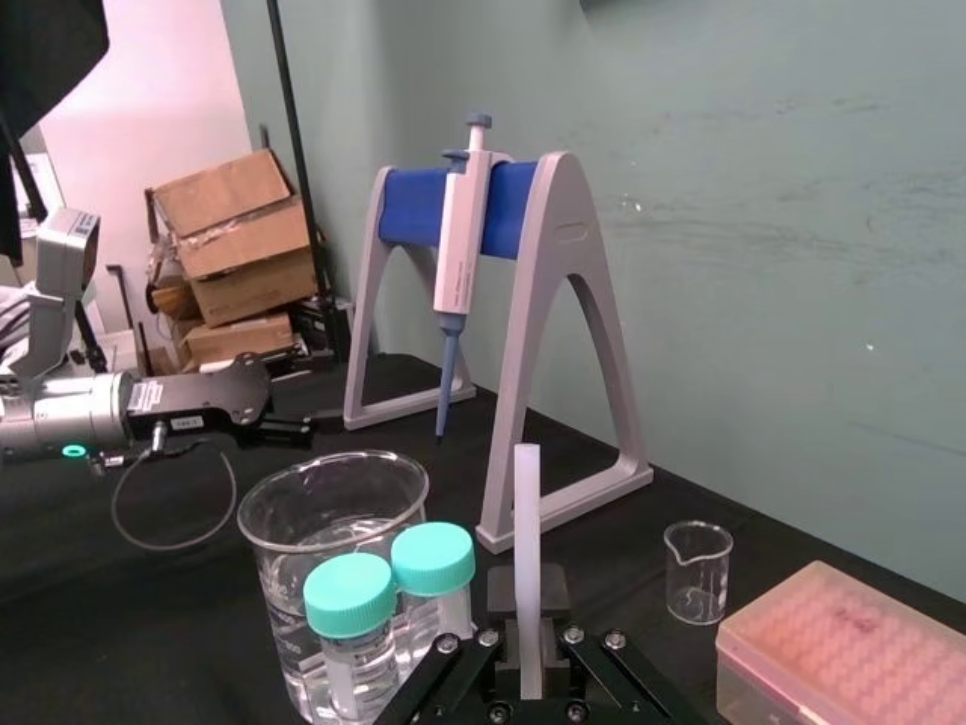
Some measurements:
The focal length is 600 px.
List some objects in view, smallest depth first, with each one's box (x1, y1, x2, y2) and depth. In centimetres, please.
glass vial with turquoise cap: [303, 553, 400, 723]; 21.6 cm
glass vial with turquoise cap: [391, 523, 475, 674]; 23.3 cm
pink pipette tip box: [715, 562, 966, 725]; 27.0 cm
small glass beaker: [237, 450, 429, 722]; 33.4 cm
small glass beaker: [664, 521, 734, 625]; 36.6 cm
blue and gray pipette stand: [344, 153, 654, 551]; 38.6 cm
white pipette: [433, 113, 504, 444]; 43.0 cm
brown cardboard box: [146, 151, 317, 326]; 172.3 cm
brown cardboard box: [186, 314, 294, 366]; 176.8 cm

